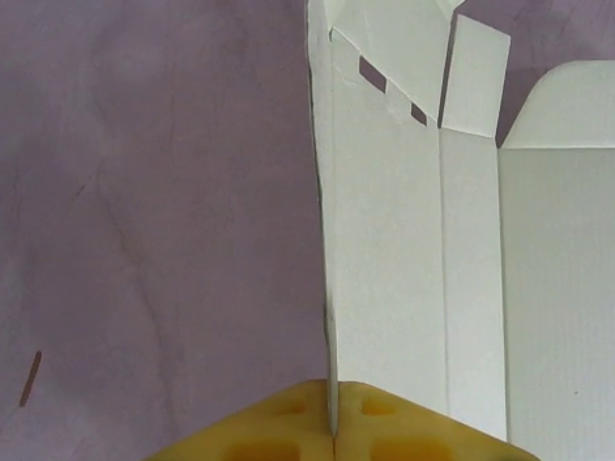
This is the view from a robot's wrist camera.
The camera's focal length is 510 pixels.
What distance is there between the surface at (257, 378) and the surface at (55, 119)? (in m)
0.22 m

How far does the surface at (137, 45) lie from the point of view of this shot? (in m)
0.34 m

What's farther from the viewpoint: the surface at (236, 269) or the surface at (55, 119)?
The surface at (55, 119)

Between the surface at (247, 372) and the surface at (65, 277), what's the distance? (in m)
0.14 m

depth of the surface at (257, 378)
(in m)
0.30 m

